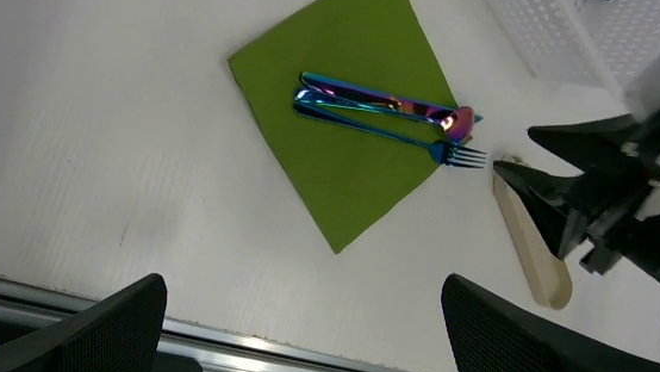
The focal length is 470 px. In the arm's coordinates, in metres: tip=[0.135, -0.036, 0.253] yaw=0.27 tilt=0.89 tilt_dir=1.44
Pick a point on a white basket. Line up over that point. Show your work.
White basket: at (576, 36)
Where the gripper would land: (169, 229)
Error right in the picture ≈ 0.342 m
Error up in the picture ≈ 0.169 m
Picture right, in the arm's axes = (cos(yaw), sin(yaw)) = (cos(0.27), sin(0.27)) = (0.964, 0.267)
Picture up, in the arm's axes = (-sin(yaw), cos(yaw)) = (-0.267, 0.964)
Move = error right * picture right + error up * picture up = 0.342 * (0.964, 0.267) + 0.169 * (-0.267, 0.964) = (0.285, 0.254) m
New position = tip + move = (0.135, -0.036) + (0.285, 0.254) = (0.420, 0.218) m
Length of the move = sqrt(0.285^2 + 0.254^2) = 0.382 m
Already lined up (within 0.02 m)? 0.382 >= 0.02, so no
